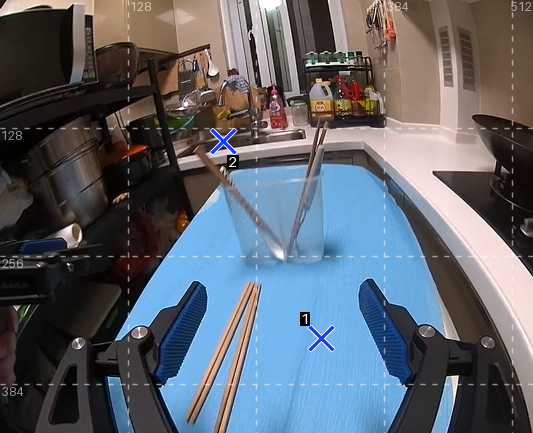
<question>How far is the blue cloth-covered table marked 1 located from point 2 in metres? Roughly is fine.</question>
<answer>1.32 meters</answer>
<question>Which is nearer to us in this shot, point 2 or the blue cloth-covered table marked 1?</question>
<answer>the blue cloth-covered table marked 1</answer>
